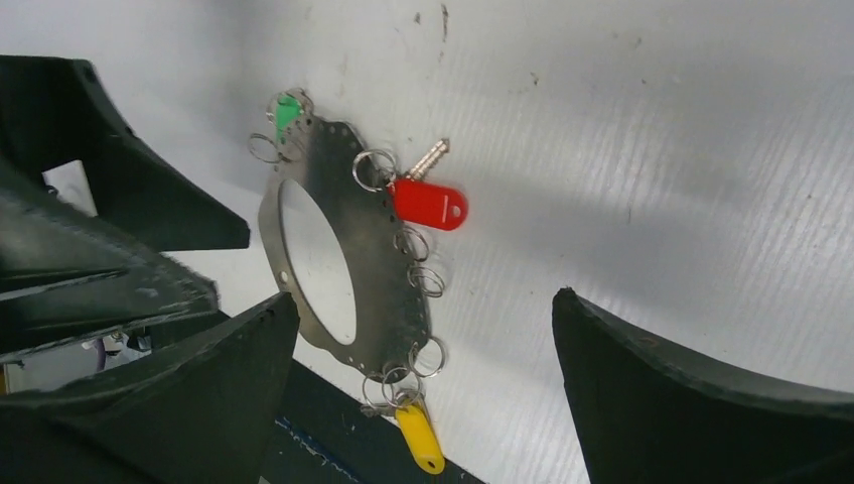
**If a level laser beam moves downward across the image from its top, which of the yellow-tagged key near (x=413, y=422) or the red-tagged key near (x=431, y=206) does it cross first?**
the red-tagged key

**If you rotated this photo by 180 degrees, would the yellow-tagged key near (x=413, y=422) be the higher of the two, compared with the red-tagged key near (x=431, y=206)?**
yes

